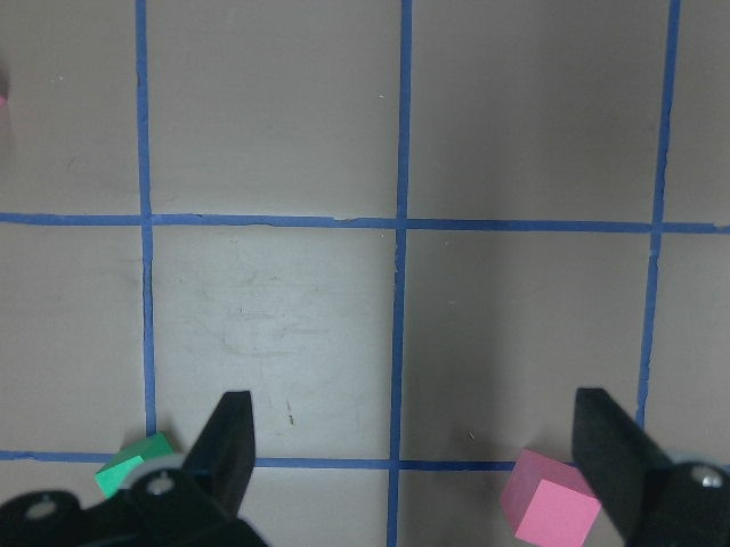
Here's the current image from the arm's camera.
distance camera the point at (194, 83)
486 mm
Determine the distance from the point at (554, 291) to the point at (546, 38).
232 mm
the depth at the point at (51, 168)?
495 mm
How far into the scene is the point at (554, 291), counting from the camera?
508 mm
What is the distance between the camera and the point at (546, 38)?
480 mm
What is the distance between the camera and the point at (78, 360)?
517 mm
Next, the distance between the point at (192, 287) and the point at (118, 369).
111 mm
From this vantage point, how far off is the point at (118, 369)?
518 mm
